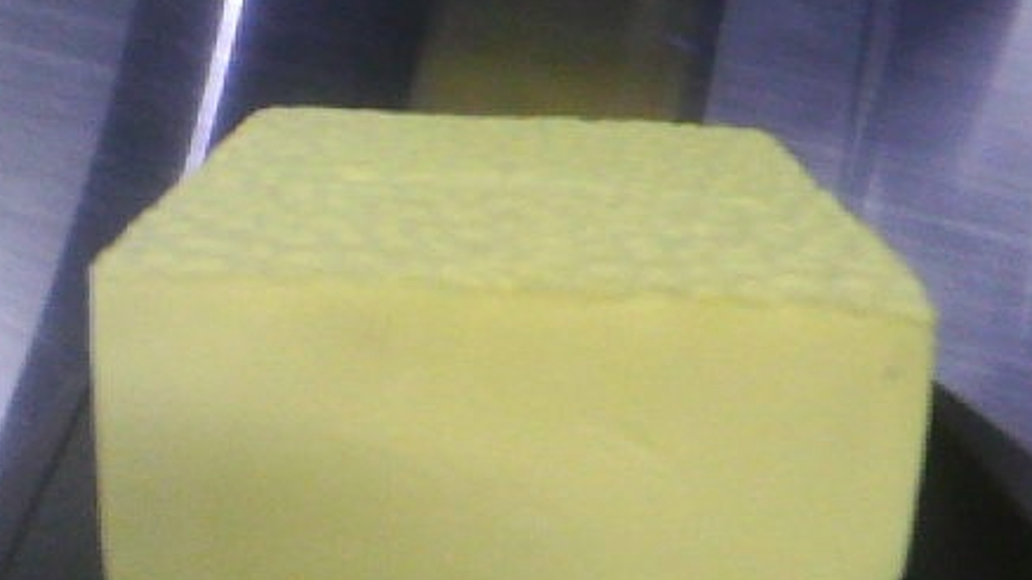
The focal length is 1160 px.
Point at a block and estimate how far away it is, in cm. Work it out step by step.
Position in the image: (510, 425)
Edges: (97, 425), (924, 425)
Size in pixels = 924 - 97 = 827 px
Real size ≈ 5.1 cm
Distance from the camera = focal length × real size / size in pixels = 1160 × 5.1 / 827 = 7.2 cm
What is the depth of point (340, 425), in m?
0.071
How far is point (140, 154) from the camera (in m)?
0.208
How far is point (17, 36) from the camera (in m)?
0.208
